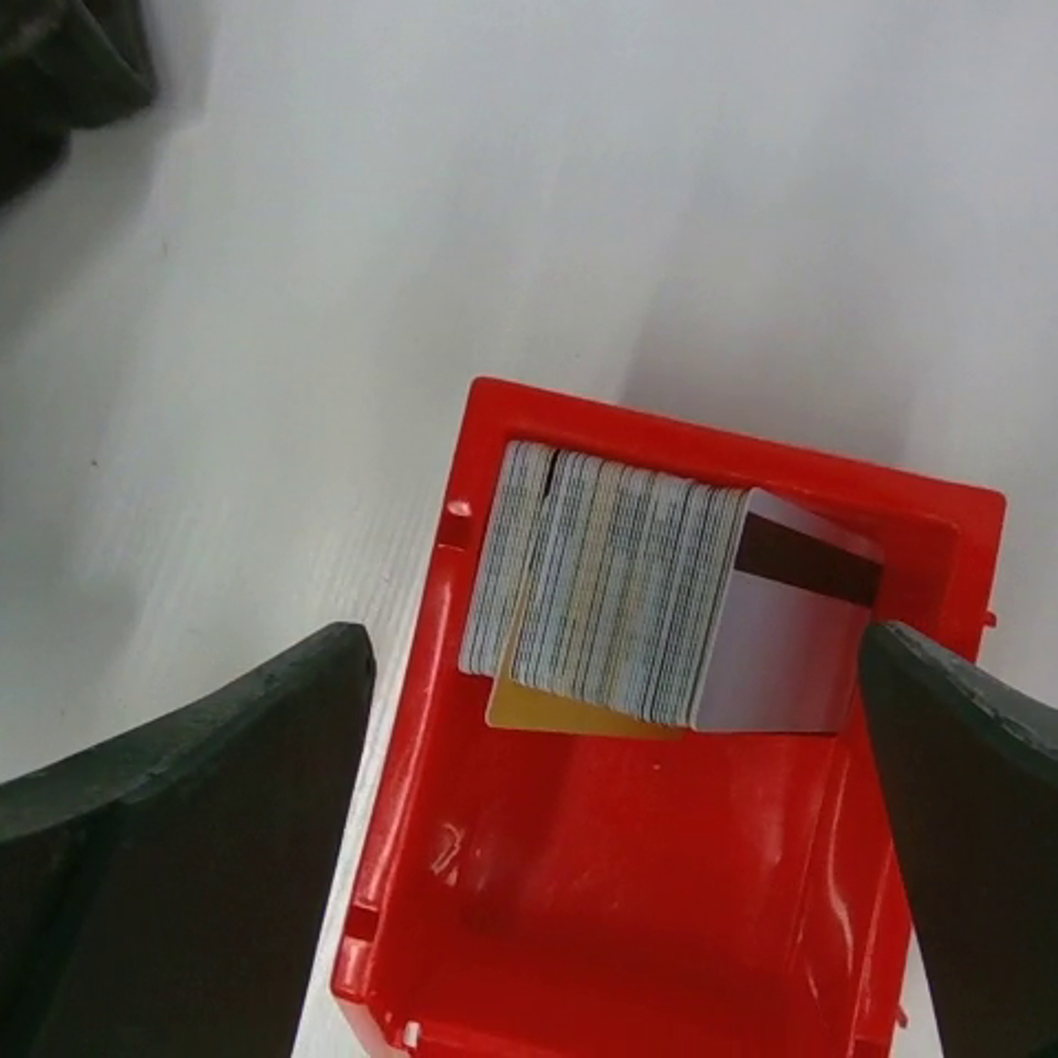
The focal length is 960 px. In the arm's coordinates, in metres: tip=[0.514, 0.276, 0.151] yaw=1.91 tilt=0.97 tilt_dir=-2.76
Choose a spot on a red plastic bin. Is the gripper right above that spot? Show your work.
Red plastic bin: at (629, 898)
Where the gripper would land: (630, 630)
Gap right in the picture ≈ -0.004 m
Gap up in the picture ≈ -0.081 m
Picture right, in the arm's axes = (cos(yaw), sin(yaw)) = (cos(1.91), sin(1.91)) = (-0.333, 0.943)
Picture up, in the arm's axes = (-sin(yaw), cos(yaw)) = (-0.943, -0.333)
Move = gap right × picture right + gap up × picture up = -0.004 × (-0.333, 0.943) + (-0.081) × (-0.943, -0.333) = (0.078, 0.023) m
New position = tip + move = (0.514, 0.276) + (0.078, 0.023) = (0.592, 0.299) m
Length of the move = √(0.078² + 0.023²) = 0.081 m
Lined up (within 0.02 m)? 0.081 ≥ 0.02, so no
